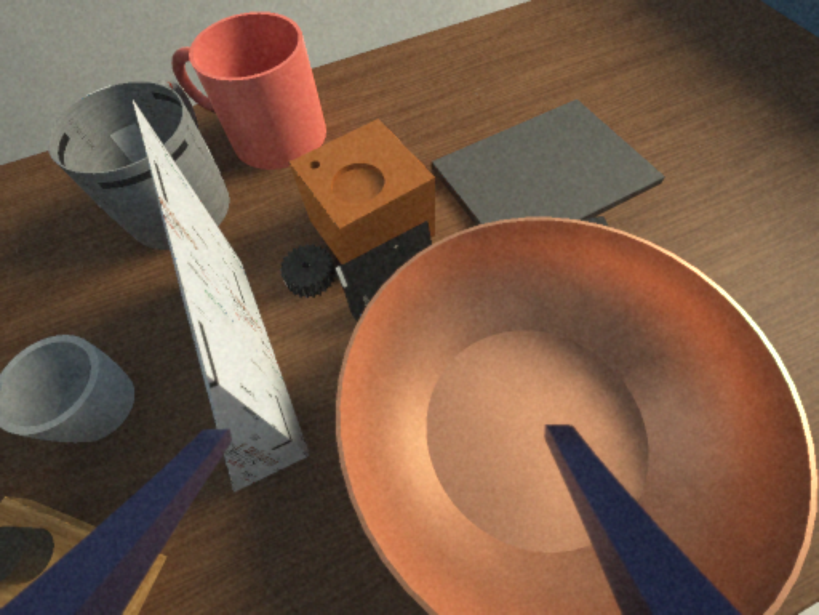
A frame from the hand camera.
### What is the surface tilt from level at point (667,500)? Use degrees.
Approx. 40°.

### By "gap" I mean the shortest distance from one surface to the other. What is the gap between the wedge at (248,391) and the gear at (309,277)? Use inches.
Approx. 1.0 in.

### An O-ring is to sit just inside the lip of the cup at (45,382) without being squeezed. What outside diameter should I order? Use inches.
Approx. 1.9 in.

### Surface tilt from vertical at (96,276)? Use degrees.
Approx. 90°.

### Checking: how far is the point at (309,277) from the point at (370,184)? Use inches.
Approx. 3.0 in.

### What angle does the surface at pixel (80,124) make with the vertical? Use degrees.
Approx. 0°.

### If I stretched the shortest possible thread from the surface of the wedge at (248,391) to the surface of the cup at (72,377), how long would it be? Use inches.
Approx. 1.7 in.

